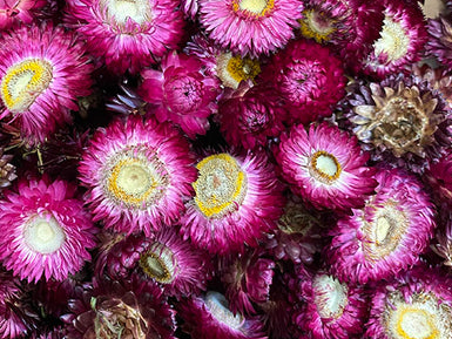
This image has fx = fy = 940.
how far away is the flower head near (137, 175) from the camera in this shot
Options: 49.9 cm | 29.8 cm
29.8 cm
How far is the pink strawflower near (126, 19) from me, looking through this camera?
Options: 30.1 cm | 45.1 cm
30.1 cm
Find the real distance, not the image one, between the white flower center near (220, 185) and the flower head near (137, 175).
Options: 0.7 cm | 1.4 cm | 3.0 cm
3.0 cm
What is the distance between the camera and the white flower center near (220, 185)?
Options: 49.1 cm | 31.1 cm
31.1 cm
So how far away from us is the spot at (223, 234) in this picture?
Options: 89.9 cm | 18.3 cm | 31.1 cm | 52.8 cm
31.1 cm
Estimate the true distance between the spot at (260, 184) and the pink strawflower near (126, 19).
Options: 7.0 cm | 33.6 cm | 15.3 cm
7.0 cm
